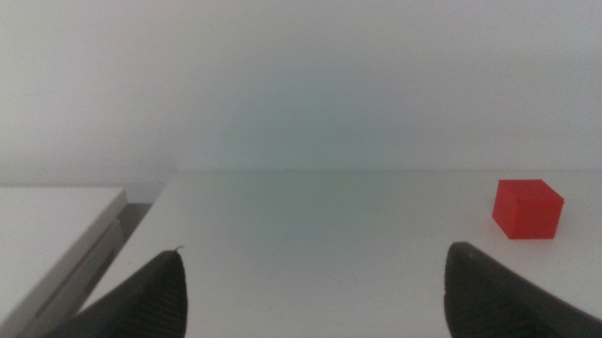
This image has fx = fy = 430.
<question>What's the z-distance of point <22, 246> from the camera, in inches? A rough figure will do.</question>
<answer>It's 19 in away.</answer>
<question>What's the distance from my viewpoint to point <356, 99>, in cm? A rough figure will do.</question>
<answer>62 cm, roughly.</answer>
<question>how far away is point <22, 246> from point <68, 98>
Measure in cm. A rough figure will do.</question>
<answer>Roughly 24 cm.</answer>
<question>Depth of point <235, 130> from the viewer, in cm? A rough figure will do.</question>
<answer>Somewhere near 64 cm.</answer>
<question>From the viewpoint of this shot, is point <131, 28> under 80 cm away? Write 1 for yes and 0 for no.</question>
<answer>1</answer>
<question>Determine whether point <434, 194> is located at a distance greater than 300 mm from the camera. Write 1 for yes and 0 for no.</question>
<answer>1</answer>
